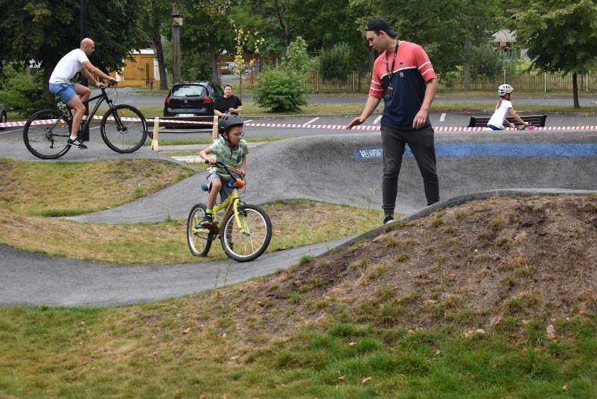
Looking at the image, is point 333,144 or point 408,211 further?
point 333,144

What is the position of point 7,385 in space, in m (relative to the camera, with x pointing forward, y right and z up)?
(5.55, -1.97, -1.26)

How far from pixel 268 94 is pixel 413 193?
2301 cm

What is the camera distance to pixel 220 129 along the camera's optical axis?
29.5 ft

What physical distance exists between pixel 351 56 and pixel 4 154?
4286 cm

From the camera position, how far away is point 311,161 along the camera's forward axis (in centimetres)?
1442

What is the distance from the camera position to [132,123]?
15.2 m

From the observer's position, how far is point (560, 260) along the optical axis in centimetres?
580

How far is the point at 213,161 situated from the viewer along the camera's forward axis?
28.9 ft

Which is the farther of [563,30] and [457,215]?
[563,30]

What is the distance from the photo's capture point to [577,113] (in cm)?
3403

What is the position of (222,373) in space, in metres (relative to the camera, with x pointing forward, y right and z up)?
(5.49, -0.51, -1.17)

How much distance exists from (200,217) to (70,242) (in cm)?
199

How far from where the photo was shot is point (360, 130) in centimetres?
2483

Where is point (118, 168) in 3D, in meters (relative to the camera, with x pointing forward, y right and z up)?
(15.14, -3.33, 0.57)

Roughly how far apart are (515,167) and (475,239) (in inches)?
320

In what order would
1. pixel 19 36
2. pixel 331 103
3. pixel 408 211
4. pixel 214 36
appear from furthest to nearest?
pixel 214 36 > pixel 331 103 > pixel 19 36 > pixel 408 211

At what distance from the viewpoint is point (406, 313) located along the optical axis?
18.7 ft

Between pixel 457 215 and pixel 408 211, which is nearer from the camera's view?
pixel 457 215

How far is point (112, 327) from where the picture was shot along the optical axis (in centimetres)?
671

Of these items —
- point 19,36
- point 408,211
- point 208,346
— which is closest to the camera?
point 208,346

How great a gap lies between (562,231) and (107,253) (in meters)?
6.08

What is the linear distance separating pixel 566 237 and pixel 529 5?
30.3 metres
